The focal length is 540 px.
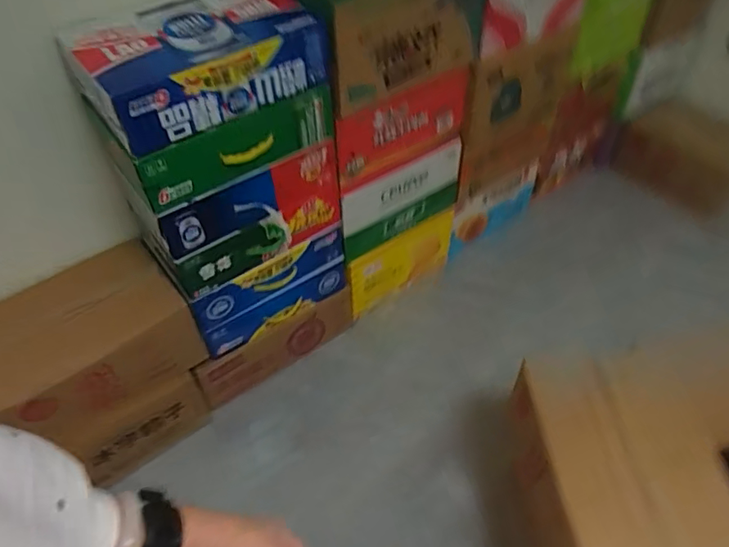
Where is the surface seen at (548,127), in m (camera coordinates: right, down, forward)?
(0.583, -0.463, 1.726)

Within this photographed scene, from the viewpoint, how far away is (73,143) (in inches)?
40.11

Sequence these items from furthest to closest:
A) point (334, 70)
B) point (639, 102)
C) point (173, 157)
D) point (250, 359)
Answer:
point (639, 102) → point (250, 359) → point (334, 70) → point (173, 157)

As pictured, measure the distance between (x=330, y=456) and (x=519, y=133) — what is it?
42.96 inches

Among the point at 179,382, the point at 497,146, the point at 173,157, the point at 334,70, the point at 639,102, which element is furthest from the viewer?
the point at 639,102

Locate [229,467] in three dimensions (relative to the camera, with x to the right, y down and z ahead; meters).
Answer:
(-0.345, 0.495, 1.394)

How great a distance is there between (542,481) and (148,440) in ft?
2.884

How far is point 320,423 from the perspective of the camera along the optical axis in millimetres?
1454

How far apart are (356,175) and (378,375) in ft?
1.779

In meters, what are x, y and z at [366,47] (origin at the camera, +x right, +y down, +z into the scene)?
(0.005, -0.471, 1.136)

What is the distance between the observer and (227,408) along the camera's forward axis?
1465 millimetres

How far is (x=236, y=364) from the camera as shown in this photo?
140.6cm

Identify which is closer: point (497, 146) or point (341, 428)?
point (341, 428)

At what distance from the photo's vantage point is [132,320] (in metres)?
1.146

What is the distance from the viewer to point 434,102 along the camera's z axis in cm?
134.8

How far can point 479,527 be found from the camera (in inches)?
49.36

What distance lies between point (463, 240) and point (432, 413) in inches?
25.83

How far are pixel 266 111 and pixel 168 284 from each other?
44.6 centimetres

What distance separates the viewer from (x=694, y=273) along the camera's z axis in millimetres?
1711

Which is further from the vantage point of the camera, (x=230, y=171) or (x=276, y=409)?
(x=276, y=409)

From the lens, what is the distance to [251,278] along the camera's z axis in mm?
1262

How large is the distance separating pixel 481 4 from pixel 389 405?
1.060m

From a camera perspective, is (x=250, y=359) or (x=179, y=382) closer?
(x=179, y=382)
